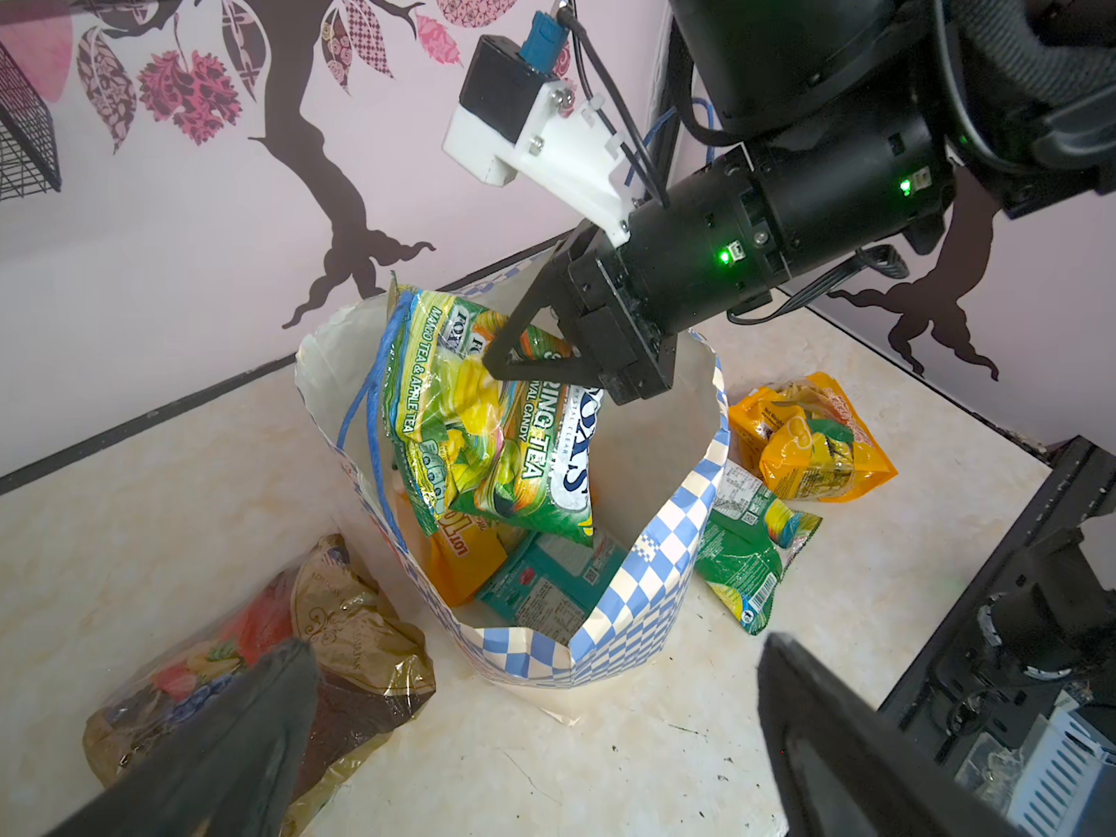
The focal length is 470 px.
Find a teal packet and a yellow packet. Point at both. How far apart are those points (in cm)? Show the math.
Teal packet: at (553, 579), depth: about 45.5 cm
Yellow packet: at (813, 455), depth: about 49.1 cm
Difference across the image: about 29.5 cm
Depth difference = 49.1 - 45.5 = 3.6 cm
Distance = sqrt(difference across the image^2 + depth difference^2) = sqrt(29.5^2 + 3.6^2) = 29.7 cm
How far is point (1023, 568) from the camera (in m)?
0.489
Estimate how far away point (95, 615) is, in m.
0.463
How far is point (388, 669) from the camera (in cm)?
37.9
